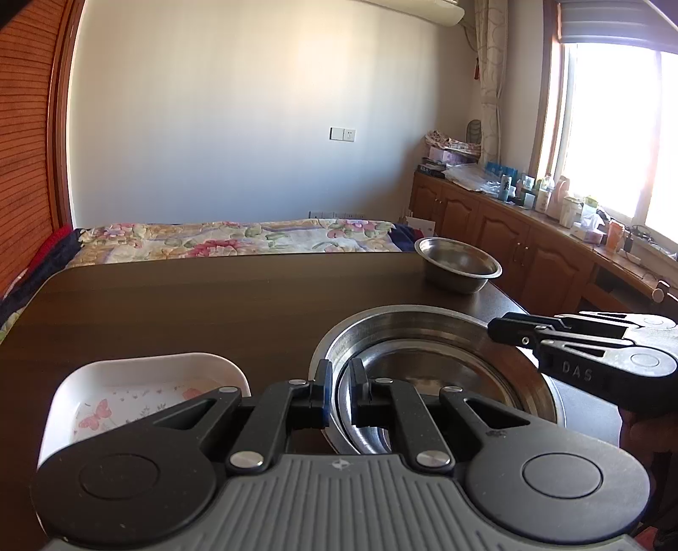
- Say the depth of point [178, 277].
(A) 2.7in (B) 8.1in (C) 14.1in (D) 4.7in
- C
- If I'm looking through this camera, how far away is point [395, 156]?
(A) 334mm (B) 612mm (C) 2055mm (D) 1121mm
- C
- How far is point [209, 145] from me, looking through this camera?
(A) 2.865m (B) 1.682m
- B
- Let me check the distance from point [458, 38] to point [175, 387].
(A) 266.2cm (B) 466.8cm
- A
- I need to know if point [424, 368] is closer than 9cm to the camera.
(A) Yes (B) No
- B
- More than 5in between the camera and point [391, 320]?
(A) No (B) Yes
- B
